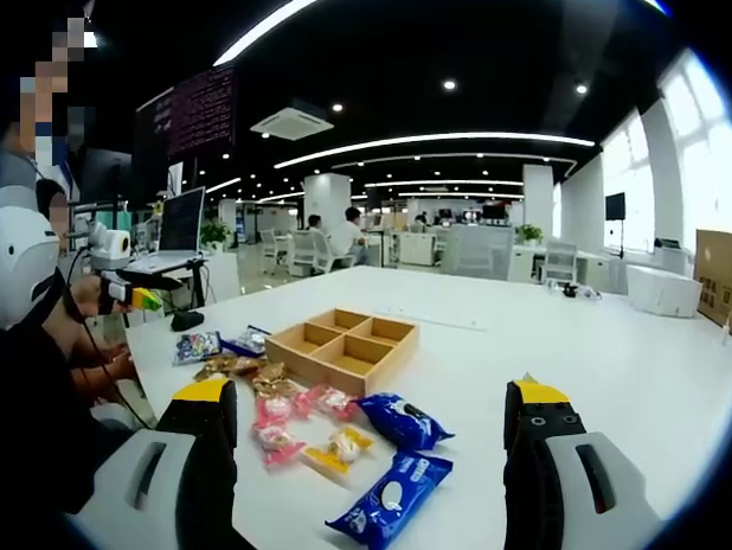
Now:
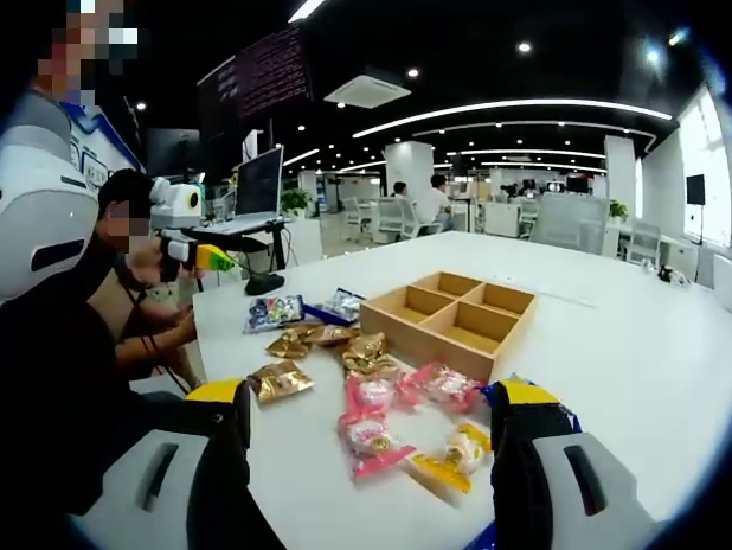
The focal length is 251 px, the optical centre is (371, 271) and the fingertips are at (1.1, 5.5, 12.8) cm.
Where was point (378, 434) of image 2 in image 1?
[278, 434]
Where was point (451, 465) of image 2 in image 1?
[332, 454]
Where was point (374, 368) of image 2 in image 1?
[277, 389]
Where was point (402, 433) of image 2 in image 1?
[296, 433]
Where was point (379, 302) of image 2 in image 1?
[281, 337]
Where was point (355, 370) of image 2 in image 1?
[263, 391]
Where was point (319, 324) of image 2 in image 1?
[233, 356]
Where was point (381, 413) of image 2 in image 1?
[281, 420]
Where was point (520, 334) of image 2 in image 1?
[403, 358]
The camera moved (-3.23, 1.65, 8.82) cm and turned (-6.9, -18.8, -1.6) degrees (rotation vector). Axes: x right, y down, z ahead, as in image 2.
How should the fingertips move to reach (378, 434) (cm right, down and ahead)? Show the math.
Same point in image 1: (278, 434)
Lens distortion: too large to triangulate
Depth ≈ 16.8 cm
Right of the camera ≈ 0.6 cm
Down from the camera ≈ 12.9 cm
From the fingertips = (right, down, depth) - fingertips = (0.6, 12.9, 16.8) - (1.1, 5.5, 12.8) = (-0.5, 7.4, 4.0) cm
If I closed now, would that point be between the fingertips? no
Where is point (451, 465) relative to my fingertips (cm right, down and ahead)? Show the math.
Same point in image 1: (332, 454)
Lens distortion: too large to triangulate
Depth ≈ 13.4 cm
Right of the camera ≈ 5.8 cm
Down from the camera ≈ 14.0 cm
From the fingertips = (right, down, depth) - fingertips = (5.8, 14.0, 13.4) - (1.1, 5.5, 12.8) = (4.7, 8.5, 0.6) cm
If I closed now, would that point be between the fingertips? no
